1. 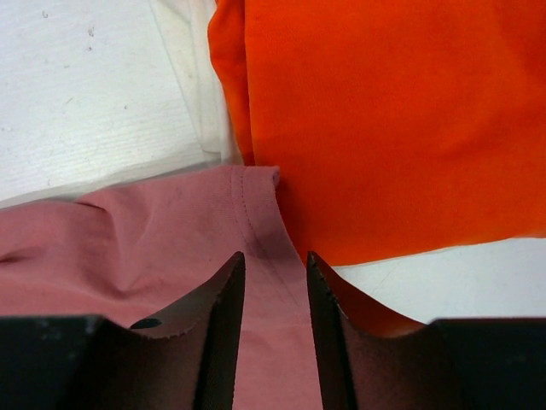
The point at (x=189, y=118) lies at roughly 20.9 centimetres from the camera.
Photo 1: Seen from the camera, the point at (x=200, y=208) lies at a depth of 17.0 centimetres.
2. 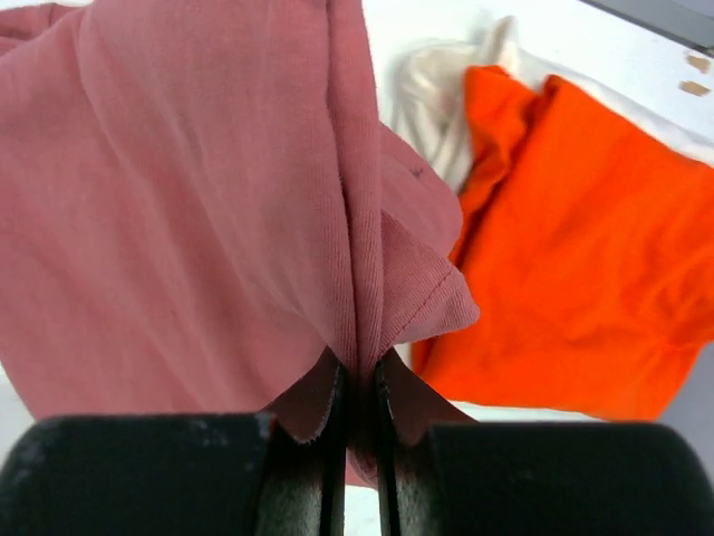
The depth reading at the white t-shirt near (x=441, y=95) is 25.4 centimetres.
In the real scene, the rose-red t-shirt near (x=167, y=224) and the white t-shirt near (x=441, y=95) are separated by 16.8 centimetres, point to point.
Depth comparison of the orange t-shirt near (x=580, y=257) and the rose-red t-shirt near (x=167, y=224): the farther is the orange t-shirt.
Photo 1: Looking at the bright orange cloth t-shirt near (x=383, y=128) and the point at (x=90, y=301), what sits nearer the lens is the bright orange cloth t-shirt near (x=383, y=128).
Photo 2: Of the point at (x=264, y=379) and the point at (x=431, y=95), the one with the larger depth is the point at (x=431, y=95).
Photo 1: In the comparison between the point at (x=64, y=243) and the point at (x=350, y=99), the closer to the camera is the point at (x=350, y=99).
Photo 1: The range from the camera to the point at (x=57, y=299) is 22.6 centimetres.
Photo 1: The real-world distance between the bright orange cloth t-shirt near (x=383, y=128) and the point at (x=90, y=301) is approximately 21.1 centimetres.
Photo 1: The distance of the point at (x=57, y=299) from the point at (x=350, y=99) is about 22.7 centimetres.
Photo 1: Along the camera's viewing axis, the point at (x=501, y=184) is 16.0 centimetres out.
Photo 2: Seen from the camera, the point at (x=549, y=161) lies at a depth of 24.9 centimetres.
